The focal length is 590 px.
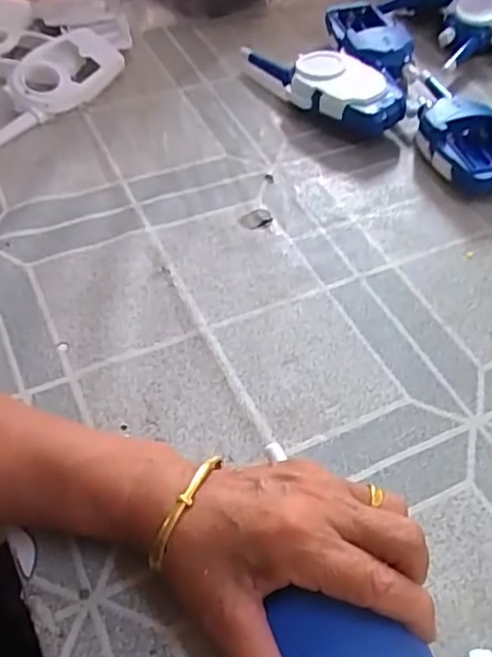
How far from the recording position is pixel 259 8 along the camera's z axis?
1.908 feet

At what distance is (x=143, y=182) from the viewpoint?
1.560 feet

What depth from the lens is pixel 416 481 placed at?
31.2cm

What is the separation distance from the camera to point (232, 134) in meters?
0.507

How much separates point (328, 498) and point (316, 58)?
388 millimetres

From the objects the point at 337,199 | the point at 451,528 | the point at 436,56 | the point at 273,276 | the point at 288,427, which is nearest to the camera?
the point at 451,528

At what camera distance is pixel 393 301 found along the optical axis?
15.59 inches

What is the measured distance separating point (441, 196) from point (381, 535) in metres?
0.307

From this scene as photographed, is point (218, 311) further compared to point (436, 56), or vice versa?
point (436, 56)

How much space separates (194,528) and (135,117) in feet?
1.254

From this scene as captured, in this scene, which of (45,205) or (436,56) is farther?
(436,56)

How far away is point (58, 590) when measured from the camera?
0.281 m

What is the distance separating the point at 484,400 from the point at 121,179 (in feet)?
1.026

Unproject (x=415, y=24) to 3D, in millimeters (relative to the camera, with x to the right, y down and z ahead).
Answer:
(158, -276, 575)

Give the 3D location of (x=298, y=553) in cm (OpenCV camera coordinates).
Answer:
(2.1, 9.0, 22.6)

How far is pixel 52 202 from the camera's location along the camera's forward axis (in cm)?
45.6

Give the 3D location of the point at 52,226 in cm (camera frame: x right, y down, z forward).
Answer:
(-13.4, -6.9, 44.2)

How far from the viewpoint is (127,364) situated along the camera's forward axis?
369 mm

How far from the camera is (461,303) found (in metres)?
0.391

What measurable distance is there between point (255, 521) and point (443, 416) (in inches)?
6.12

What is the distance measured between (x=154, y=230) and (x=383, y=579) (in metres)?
0.300

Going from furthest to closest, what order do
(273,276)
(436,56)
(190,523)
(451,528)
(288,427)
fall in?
(436,56) → (273,276) → (288,427) → (451,528) → (190,523)

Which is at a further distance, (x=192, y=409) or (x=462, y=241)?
(x=462, y=241)
